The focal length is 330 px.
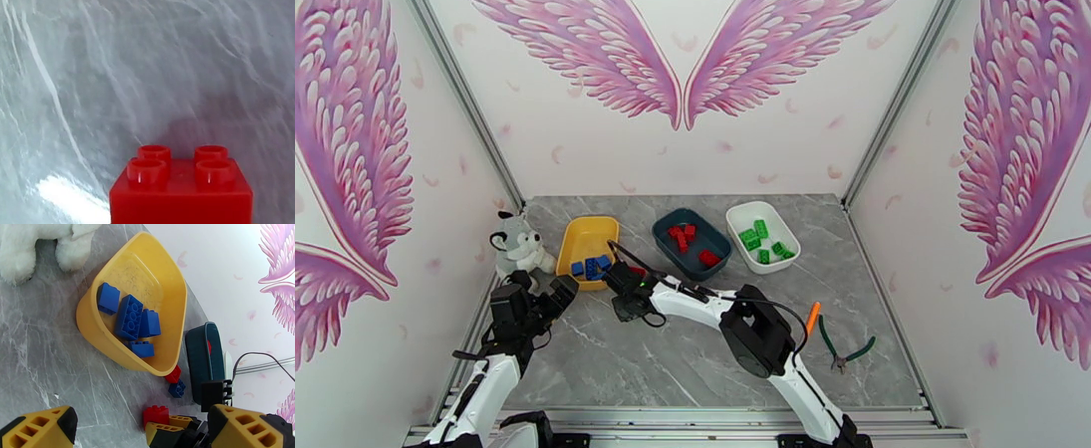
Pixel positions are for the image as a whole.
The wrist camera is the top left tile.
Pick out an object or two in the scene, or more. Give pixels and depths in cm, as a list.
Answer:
- table (171, 54): 10.1 cm

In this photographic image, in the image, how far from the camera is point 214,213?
6.6 centimetres

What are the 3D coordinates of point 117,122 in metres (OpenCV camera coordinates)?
(-0.010, 0.003, 0.107)

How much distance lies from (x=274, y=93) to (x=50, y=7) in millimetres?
81

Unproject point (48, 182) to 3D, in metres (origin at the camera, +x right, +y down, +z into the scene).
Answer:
(-0.037, 0.027, 0.116)

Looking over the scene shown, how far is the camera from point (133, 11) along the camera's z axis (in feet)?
0.34

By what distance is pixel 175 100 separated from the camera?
0.10m

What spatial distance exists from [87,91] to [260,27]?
0.194ft

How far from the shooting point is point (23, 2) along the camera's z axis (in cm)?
11.1

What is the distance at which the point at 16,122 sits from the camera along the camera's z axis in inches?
4.59

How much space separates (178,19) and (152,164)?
4.7 centimetres

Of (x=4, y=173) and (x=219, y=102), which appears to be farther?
(x=4, y=173)

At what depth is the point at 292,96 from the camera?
9.5 centimetres

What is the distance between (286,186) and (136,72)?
61 millimetres

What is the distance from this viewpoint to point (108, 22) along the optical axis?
10.5 cm

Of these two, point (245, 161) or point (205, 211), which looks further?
point (245, 161)

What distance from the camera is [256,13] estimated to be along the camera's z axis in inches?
3.72
